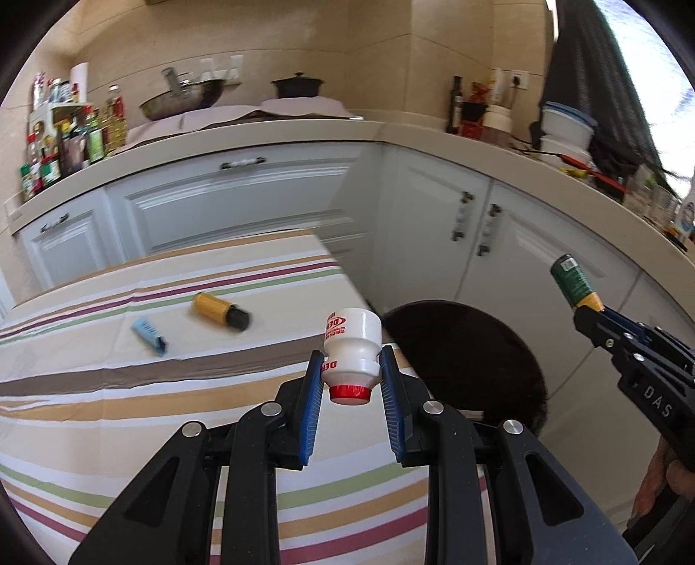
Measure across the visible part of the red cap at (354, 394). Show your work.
Real span ~ 1.6 cm
Opposite edges: (329, 394), (370, 394)
Apparent span = 370 - 329 = 41 px
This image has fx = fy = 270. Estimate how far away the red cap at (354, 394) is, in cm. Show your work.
Depth = focal length * real span / apparent span = 270 * 1.6 / 41 = 10.5 cm
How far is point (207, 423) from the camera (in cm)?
16.8
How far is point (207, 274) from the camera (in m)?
0.326
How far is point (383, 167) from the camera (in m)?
0.762
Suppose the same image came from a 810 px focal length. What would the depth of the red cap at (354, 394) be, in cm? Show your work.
Depth = focal length * real span / apparent span = 810 * 1.6 / 41 = 31.6 cm
